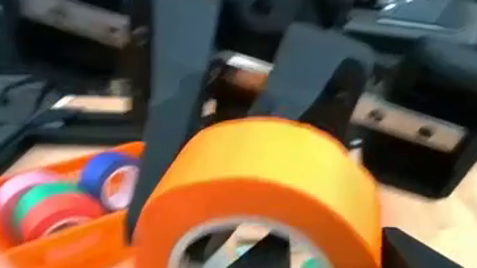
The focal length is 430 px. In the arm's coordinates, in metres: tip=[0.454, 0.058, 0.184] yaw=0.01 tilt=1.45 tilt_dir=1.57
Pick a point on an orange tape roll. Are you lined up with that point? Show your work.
Orange tape roll: at (260, 172)
Spot straight below the gripper: (332, 246)
Offset right in the image ≈ -0.017 m
Offset up in the image ≈ -0.017 m (measured parallel to the ground, though from here the point appears above the landing spot)
Image right, in the arm's axes = (cos(yaw), sin(yaw)) = (cos(0.01), sin(0.01)) = (1.000, 0.010)
Image up, in the arm's axes = (-sin(yaw), cos(yaw)) = (-0.010, 1.000)
Move = offset right × image right + offset up × image up = -0.017 × (1.000, 0.010) + (-0.017) × (-0.010, 1.000) = (-0.017, -0.017) m
Target = tip + move = (0.454, 0.058) + (-0.017, -0.017) = (0.437, 0.041) m
Distance to move = √((-0.017)² + (-0.017)²) = 0.024 m
Lined up (within 0.02 m)? 0.024 ≥ 0.02, so no
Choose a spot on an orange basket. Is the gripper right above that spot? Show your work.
Orange basket: at (53, 260)
Spot straight below the gripper: (332, 246)
Offset right in the image ≈ -0.184 m
Offset up in the image ≈ 0.167 m (measured parallel to the ground, though from here the point appears below the landing spot)
Image right, in the arm's axes = (cos(yaw), sin(yaw)) = (cos(0.01), sin(0.01)) = (1.000, 0.010)
Image up, in the arm's axes = (-sin(yaw), cos(yaw)) = (-0.010, 1.000)
Move = offset right × image right + offset up × image up = -0.184 × (1.000, 0.010) + 0.167 × (-0.010, 1.000) = (-0.186, 0.165) m
Target = tip + move = (0.454, 0.058) + (-0.186, 0.165) = (0.268, 0.223) m
Distance to move = √((-0.186)² + 0.165²) = 0.249 m
Lined up (within 0.02 m)? 0.249 ≥ 0.02, so no
